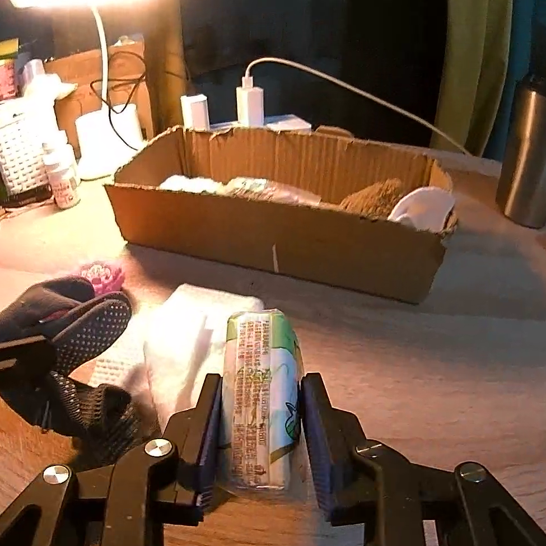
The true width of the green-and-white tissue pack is 1.0 inches.
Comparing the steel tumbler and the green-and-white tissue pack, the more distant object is the steel tumbler.
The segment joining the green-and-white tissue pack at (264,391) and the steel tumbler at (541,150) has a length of 14.1 inches.
